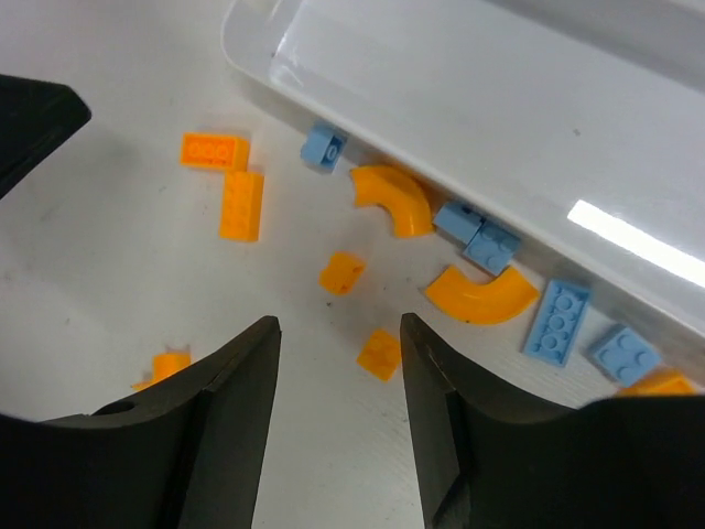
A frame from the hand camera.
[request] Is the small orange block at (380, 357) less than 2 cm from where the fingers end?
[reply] no
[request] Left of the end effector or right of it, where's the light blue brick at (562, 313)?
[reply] right
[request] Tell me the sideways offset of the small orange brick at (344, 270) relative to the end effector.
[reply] 0.1 cm right
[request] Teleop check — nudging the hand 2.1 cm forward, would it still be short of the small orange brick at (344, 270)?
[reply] yes
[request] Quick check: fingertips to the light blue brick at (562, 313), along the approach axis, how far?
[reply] 1.0 cm
